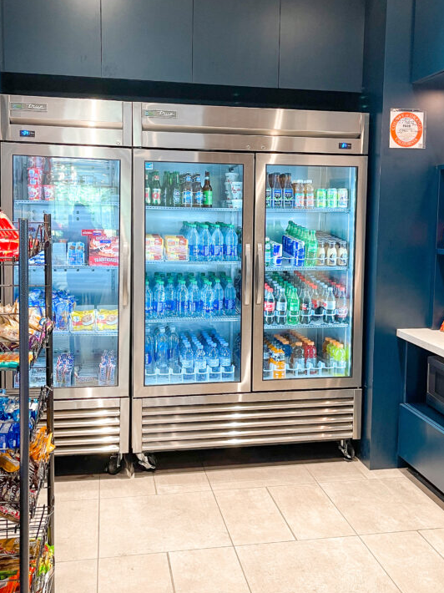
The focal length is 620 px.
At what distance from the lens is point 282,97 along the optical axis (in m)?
3.79

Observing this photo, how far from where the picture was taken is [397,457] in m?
3.63

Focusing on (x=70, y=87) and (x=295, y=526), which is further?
(x=70, y=87)

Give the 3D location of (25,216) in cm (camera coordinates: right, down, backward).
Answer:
(-106, -43, -337)

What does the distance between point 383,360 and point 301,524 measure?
3.50 feet

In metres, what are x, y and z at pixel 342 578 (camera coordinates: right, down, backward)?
(0.49, 1.13, -2.55)

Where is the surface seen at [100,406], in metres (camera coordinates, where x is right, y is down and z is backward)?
(-0.66, 0.59, -3.43)

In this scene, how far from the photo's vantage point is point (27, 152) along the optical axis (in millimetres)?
3203

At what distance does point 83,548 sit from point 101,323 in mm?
1186

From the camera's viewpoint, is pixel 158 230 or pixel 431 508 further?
pixel 158 230

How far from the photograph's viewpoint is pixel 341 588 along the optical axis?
249cm

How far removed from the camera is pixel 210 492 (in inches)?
130

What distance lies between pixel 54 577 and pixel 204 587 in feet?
1.88

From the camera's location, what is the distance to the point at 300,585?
250 cm

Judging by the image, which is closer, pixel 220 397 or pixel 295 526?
pixel 295 526

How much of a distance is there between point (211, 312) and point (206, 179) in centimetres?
78

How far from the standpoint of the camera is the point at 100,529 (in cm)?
292

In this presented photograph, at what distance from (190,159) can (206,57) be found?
2.02 ft

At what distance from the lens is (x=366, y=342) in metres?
3.63

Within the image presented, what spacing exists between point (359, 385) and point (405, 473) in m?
0.55

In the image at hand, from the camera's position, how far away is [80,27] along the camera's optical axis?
3282 mm
